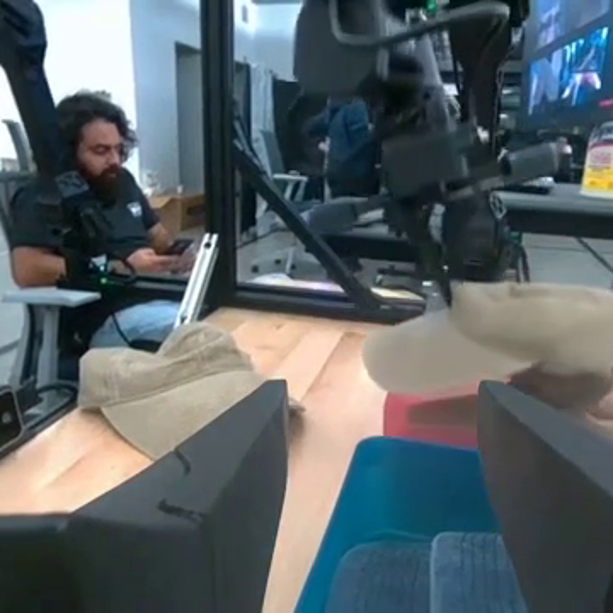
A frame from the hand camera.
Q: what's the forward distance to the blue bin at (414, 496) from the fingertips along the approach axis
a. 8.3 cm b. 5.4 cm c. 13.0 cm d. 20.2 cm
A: d
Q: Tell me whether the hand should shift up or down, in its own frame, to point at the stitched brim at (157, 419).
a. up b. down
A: b
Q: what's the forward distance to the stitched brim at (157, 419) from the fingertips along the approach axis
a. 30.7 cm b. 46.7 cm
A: a
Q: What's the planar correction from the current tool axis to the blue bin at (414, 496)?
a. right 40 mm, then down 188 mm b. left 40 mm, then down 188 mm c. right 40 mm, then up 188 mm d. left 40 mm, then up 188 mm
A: a
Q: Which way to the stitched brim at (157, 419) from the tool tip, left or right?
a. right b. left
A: b
